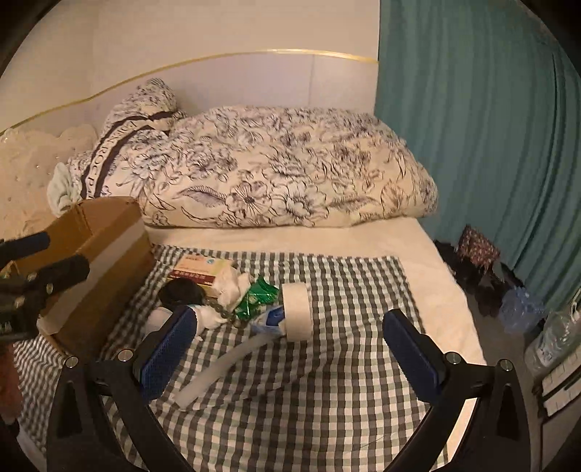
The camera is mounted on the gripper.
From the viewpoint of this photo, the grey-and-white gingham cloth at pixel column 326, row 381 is 0.242 metres away.
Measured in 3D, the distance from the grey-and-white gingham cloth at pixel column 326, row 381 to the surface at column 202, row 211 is 0.430 metres.
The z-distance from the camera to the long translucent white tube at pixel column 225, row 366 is 0.256 metres.
